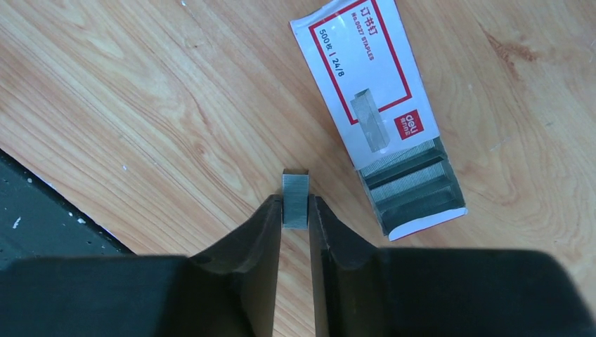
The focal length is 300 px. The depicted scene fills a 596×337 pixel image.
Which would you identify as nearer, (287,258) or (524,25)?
(524,25)

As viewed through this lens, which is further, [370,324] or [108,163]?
[108,163]

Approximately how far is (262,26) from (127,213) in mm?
117

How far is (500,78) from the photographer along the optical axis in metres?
0.13

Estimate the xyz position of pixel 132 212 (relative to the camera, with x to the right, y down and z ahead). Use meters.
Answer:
(-0.086, 0.024, 0.159)

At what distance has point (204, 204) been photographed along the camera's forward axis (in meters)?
0.16

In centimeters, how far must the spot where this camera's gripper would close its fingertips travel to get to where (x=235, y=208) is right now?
2.5

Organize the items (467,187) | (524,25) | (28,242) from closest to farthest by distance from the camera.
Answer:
(524,25), (467,187), (28,242)

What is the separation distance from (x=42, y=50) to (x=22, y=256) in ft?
0.38

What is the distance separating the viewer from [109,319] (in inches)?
1.18

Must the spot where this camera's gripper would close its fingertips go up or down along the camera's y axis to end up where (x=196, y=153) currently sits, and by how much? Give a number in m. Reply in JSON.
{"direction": "up", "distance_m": 0.025}

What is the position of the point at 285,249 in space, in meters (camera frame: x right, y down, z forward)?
(-0.005, 0.044, 0.162)

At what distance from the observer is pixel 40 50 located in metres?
0.14

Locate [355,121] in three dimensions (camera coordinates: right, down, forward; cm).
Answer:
(2.5, -1.9, 12.6)

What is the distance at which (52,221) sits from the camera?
16.2 centimetres

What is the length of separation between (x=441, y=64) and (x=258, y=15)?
0.08 meters

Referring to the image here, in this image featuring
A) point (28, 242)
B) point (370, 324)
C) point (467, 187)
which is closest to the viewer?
point (370, 324)

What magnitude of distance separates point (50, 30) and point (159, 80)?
0.05 metres

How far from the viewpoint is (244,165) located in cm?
14.8

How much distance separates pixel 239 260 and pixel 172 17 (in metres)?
0.11

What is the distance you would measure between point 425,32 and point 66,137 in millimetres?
174

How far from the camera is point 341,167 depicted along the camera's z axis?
145 millimetres

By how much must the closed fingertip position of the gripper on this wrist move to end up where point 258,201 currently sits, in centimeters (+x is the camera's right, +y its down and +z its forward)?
(-1.2, 0.0, 0.4)

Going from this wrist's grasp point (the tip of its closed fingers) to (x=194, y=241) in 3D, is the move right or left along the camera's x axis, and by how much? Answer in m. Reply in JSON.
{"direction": "left", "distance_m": 0.049}

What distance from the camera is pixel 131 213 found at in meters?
0.16

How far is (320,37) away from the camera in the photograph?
0.384 ft
